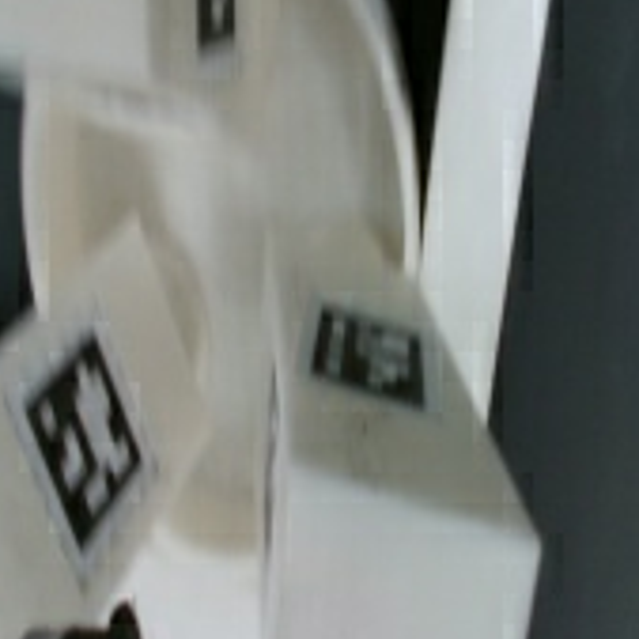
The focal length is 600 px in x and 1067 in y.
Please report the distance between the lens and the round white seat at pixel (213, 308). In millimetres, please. about 179 mm
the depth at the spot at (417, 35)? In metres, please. about 0.161 m
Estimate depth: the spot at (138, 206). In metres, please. about 0.176 m
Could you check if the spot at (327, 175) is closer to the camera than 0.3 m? yes
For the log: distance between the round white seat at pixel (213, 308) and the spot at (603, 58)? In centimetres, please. about 11.4 cm
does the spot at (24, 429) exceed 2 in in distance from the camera yes
